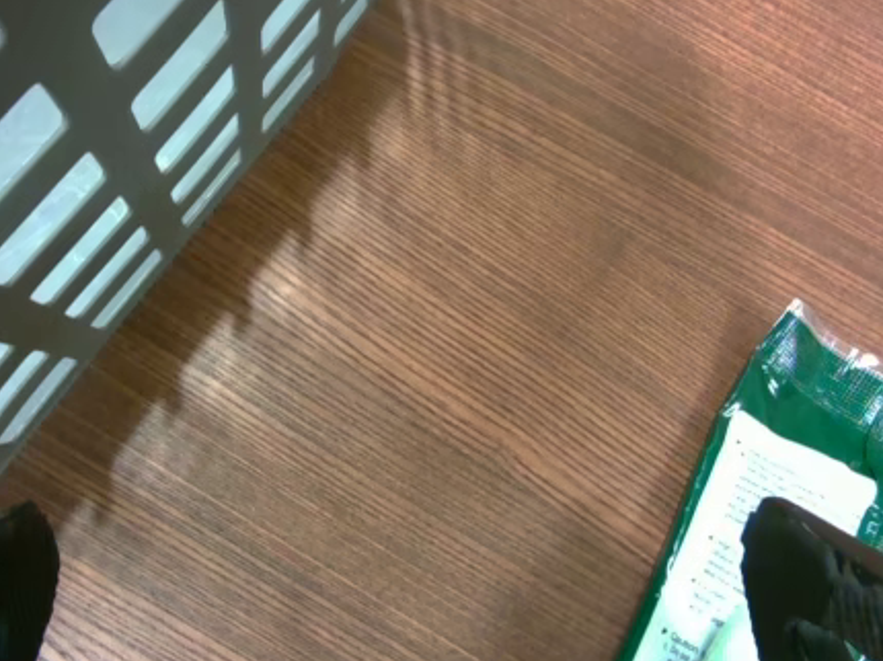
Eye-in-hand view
forward distance from fingertips along the gripper's pointing direction to the green packet: 4.6 in.
the green packet L-R distance from jaws: 5.9 in to the right.
